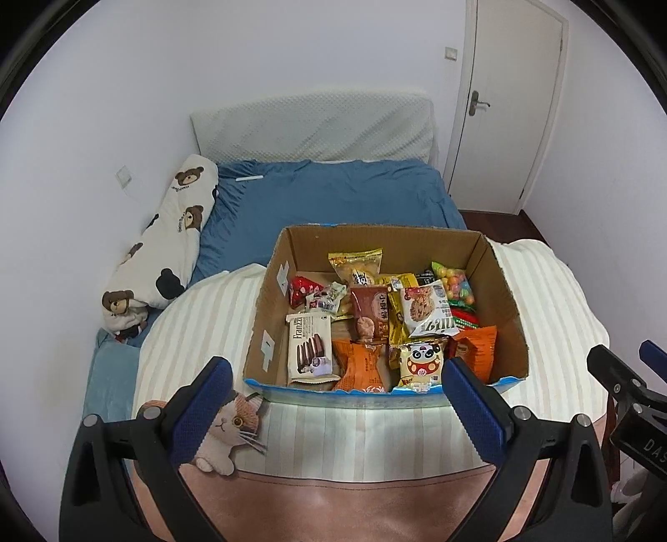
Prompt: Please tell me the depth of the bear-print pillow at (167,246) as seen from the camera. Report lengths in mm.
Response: around 878 mm

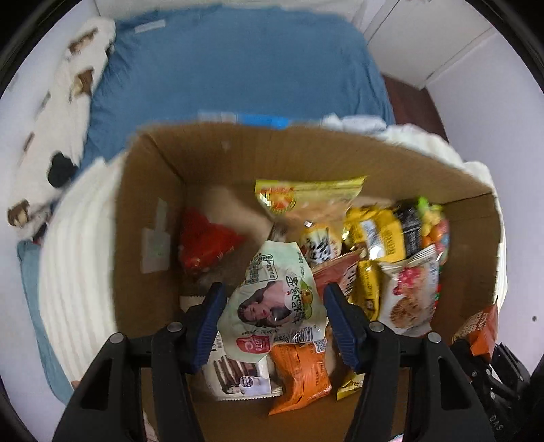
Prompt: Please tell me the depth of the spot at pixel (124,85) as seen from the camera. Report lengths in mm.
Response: around 481 mm

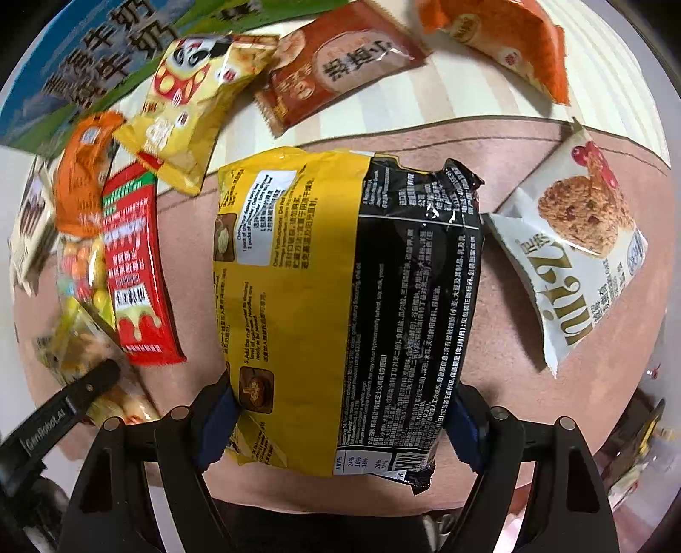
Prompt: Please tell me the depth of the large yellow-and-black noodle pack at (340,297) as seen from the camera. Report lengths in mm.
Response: around 71 mm

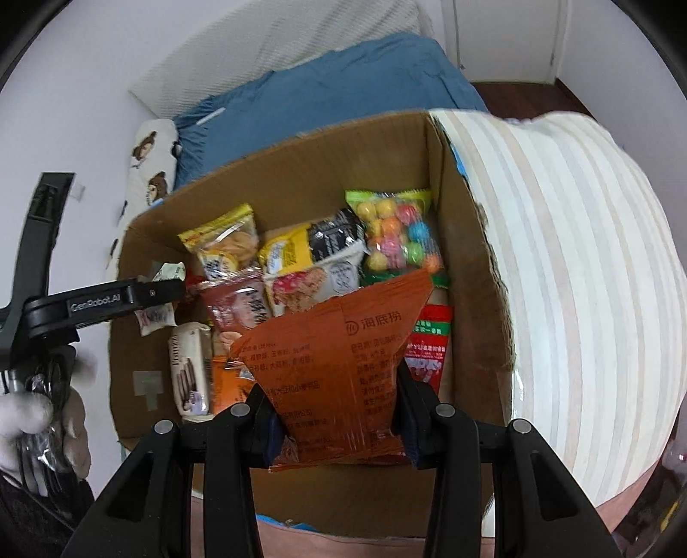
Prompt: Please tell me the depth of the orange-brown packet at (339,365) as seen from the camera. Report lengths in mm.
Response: around 85 mm

